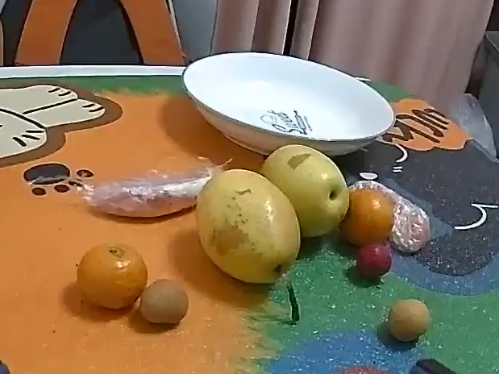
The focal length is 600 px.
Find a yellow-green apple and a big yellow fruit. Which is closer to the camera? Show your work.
Yellow-green apple: pixel (305, 190), depth: about 38.9 cm
Big yellow fruit: pixel (247, 225), depth: about 35.0 cm
Depths: 35.0 < 38.9
Closer to the camera: big yellow fruit
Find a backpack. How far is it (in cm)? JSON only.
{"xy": [77, 7], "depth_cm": 85.7}
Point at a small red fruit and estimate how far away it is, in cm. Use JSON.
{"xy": [373, 259], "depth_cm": 38.7}
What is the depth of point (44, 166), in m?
0.466
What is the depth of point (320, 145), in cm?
48.4
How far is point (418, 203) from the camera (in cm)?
49.4
